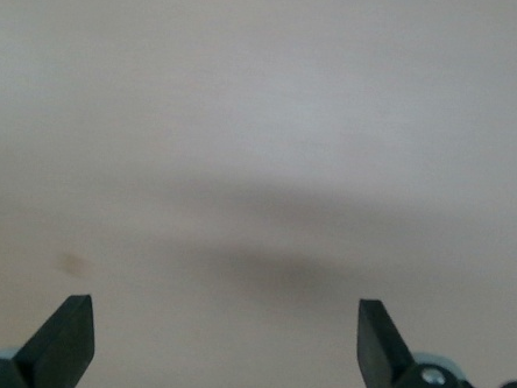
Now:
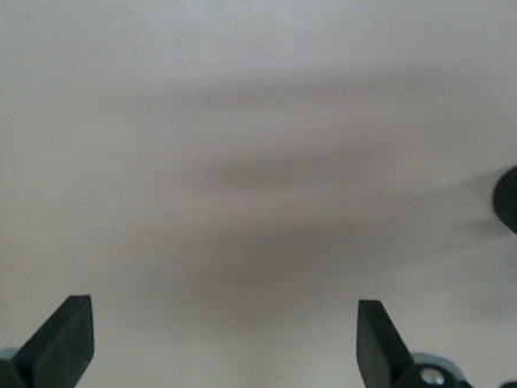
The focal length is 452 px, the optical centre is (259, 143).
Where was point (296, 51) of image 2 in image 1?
[507, 233]
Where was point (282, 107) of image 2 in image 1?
[474, 294]
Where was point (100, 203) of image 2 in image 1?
[219, 348]
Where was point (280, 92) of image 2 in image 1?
[475, 275]
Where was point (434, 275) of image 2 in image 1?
out of view
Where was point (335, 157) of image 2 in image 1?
out of view
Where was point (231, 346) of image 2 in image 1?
out of view
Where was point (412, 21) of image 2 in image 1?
out of view
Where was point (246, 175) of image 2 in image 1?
hidden
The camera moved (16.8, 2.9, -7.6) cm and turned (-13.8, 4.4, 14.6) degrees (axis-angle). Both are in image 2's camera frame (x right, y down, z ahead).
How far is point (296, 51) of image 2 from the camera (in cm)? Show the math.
Same point in image 1: (507, 233)
Lens distortion: small
With the camera's turn undone = (507, 233) rotated by (13.8, -4.4, -14.6) degrees = (464, 65)
Disparity in x = 464 − 296 = 168 px
Pixels from centre = 464 − 259 = 205 px
Depth = (focal length × move right − pixels from centre × move ahead) / disparity = (452 × 16.8 − 205 × (-7.6)) / 168 = (7593.6 − (-1558)) / 168 = 9151.6 / 168 = 54.5 cm
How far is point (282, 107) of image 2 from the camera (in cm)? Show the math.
Same point in image 1: (474, 294)
Lens distortion: small
With the camera's turn undone = (474, 294) rotated by (13.8, -4.4, -14.6) degrees = (442, 128)
Disparity in x = 442 − 282 = 160 px
Pixels from centre = 442 − 259 = 183 px
Depth = (focal length × move right − pixels from centre × move ahead) / disparity = (452 × 16.8 − 183 × (-7.6)) / 160 = (7593.6 − (-1390.8)) / 160 = 8984.4 / 160 = 56.2 cm
